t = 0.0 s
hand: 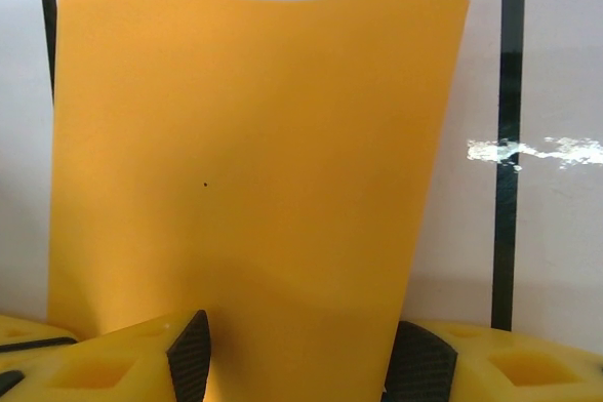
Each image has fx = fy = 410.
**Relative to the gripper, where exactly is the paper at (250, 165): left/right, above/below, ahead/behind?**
1.3cm to the left / 3.7cm up / 1.0cm forward

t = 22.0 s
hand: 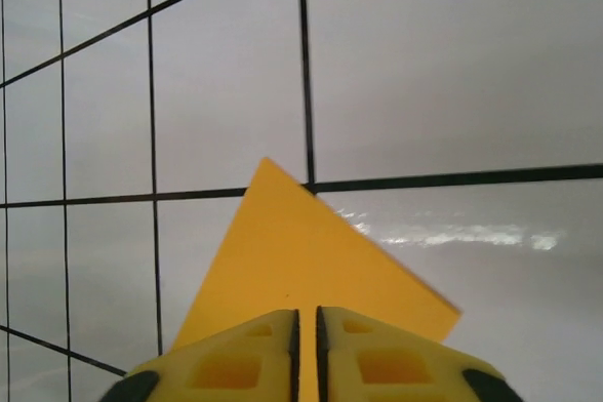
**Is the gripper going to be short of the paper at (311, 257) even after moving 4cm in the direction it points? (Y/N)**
Y

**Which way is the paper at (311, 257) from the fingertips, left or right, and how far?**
0.2cm to the right

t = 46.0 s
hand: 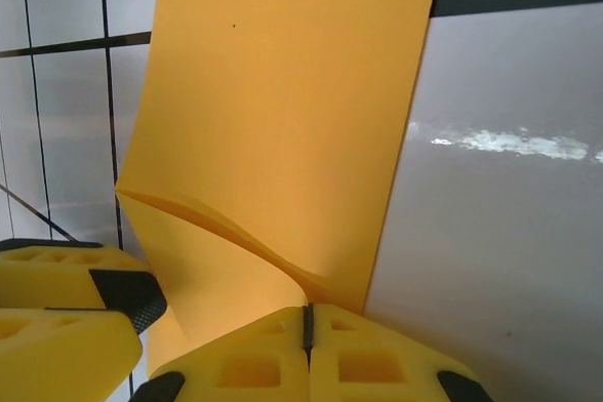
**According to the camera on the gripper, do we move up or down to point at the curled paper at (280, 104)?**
up

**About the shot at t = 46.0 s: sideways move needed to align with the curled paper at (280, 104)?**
0.7cm to the left

